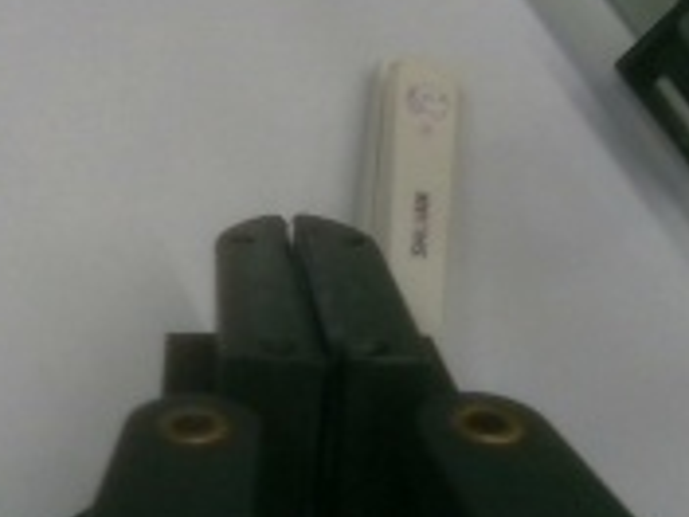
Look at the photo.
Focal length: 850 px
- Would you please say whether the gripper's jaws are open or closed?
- Closed, or very nearly so
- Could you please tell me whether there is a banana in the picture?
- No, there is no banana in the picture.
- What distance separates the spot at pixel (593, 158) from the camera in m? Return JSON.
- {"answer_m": 0.159}
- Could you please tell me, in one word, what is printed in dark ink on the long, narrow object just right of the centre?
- Letters
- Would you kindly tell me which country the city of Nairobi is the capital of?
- Kenya
